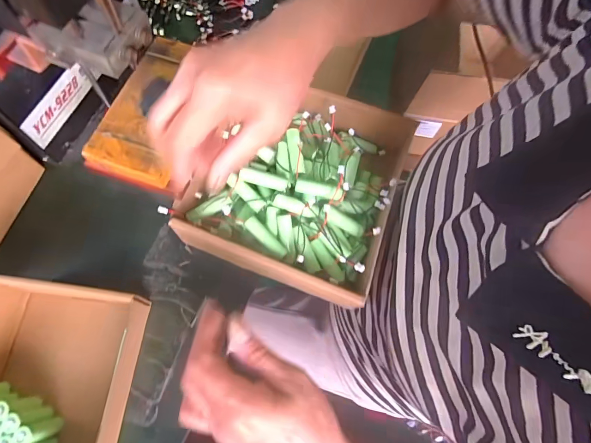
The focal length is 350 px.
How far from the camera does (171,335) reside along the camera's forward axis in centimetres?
34.2

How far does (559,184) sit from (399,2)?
174 millimetres

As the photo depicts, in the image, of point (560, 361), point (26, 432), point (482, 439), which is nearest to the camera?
point (560, 361)

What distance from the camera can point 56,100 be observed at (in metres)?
0.362

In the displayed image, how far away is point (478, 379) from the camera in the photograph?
8.86 inches

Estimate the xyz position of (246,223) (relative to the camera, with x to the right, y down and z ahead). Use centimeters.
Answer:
(-4.8, 0.2, 33.0)

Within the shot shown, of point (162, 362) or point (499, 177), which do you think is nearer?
point (499, 177)

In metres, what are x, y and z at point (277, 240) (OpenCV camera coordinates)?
(-0.018, 0.018, 0.328)

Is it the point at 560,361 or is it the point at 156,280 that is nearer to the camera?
the point at 560,361

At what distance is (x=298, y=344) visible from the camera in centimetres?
50.7

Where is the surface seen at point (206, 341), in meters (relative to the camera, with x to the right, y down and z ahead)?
(-0.060, 0.081, 0.229)

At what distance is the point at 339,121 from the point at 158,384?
333 millimetres

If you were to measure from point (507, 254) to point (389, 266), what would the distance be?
0.149 meters

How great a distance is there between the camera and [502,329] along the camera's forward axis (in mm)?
206

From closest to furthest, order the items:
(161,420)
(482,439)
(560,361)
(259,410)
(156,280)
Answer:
(560,361) < (259,410) < (482,439) < (161,420) < (156,280)

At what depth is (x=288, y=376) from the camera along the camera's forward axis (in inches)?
9.01

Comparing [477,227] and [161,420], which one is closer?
[477,227]

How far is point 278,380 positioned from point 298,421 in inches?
1.04

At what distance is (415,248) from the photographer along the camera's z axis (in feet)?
0.957

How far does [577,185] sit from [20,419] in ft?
1.367

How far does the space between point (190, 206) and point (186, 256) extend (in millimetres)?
59

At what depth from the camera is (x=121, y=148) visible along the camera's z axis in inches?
11.82

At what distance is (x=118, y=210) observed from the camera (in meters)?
0.417
